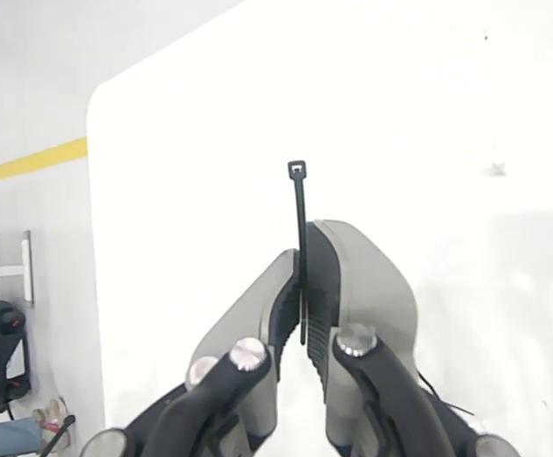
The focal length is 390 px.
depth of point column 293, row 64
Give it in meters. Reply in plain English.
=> Point column 293, row 64 lies at roughly 0.326 m from the camera.
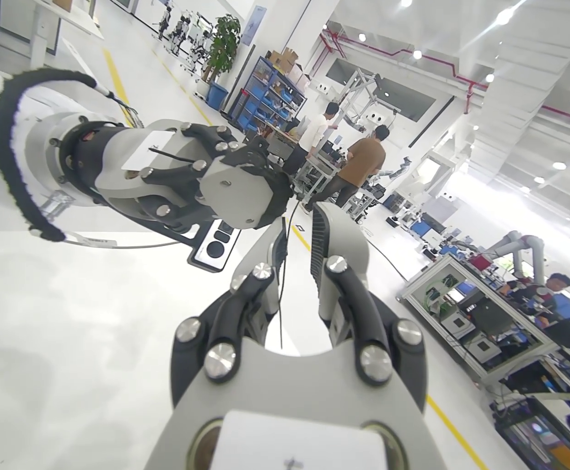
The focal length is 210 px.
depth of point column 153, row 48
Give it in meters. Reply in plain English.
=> Point column 153, row 48 lies at roughly 4.781 m from the camera.
